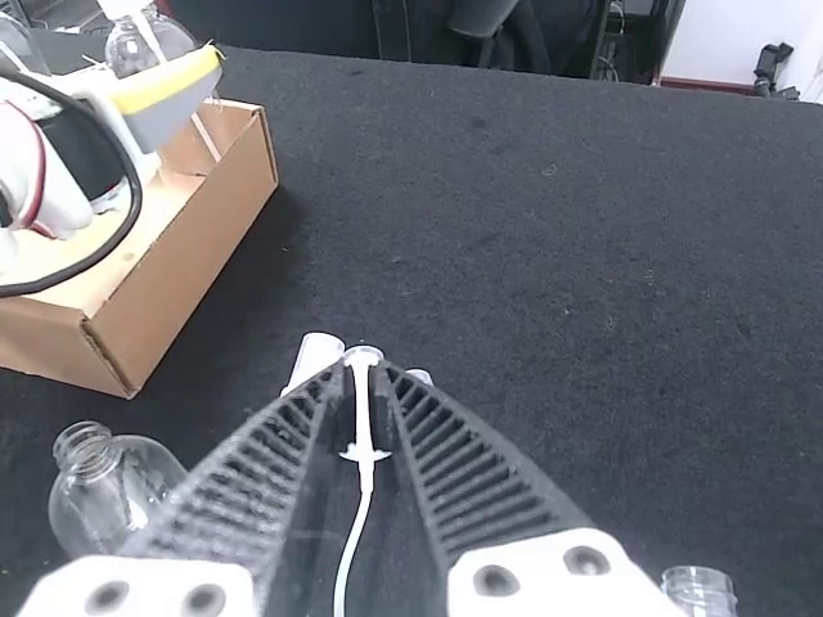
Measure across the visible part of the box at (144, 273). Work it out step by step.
Physical size: about 15.6 cm
Edge pixels: (39, 374), (271, 152)
Size in pixels = sqrt((271 - 39)^2 + (374 - 152)^2) = 321 px
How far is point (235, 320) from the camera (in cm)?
26.9
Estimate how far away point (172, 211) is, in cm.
31.7
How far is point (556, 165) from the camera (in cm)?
33.5
